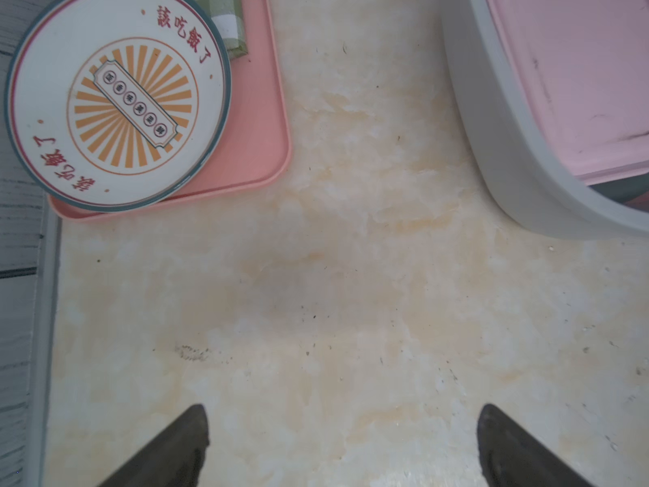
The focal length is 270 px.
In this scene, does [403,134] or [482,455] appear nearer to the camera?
[482,455]

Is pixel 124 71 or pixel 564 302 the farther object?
pixel 124 71

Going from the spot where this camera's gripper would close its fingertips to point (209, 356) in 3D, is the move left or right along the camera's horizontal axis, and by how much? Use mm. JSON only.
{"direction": "left", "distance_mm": 96}

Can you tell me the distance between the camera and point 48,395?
22.5 centimetres

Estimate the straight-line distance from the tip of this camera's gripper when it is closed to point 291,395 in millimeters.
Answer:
132

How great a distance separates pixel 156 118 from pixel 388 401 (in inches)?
12.11

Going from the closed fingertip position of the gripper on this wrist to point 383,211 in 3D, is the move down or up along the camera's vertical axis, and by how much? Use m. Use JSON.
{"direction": "up", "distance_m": 0.080}

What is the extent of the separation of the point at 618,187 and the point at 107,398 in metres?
0.39

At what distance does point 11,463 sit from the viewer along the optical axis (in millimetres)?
233

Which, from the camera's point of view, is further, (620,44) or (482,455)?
(620,44)

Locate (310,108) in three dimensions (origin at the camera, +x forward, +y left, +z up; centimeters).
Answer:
(26.9, 1.3, 12.1)

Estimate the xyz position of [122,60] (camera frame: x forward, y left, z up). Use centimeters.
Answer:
(27.1, 19.0, 16.1)

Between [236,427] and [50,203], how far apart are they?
24.3cm

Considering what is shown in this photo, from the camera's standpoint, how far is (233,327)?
0.22 metres

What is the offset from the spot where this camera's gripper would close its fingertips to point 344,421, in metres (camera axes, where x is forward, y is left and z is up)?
(0.109, -0.013, -0.072)

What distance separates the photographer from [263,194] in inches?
9.87

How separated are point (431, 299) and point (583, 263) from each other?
13.0 centimetres

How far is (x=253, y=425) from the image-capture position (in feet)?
0.67

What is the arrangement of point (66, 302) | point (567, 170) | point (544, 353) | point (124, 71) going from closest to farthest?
1. point (567, 170)
2. point (544, 353)
3. point (66, 302)
4. point (124, 71)

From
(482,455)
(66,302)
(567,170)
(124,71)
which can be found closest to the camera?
(482,455)

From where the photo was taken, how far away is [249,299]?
0.23 meters

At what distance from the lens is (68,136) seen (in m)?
0.26

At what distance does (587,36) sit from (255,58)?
0.857ft

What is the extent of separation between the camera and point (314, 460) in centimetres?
19.6

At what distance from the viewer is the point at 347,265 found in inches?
9.07

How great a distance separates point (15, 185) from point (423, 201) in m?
0.41

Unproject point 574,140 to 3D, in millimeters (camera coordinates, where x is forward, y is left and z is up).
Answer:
(146, -136, 53)
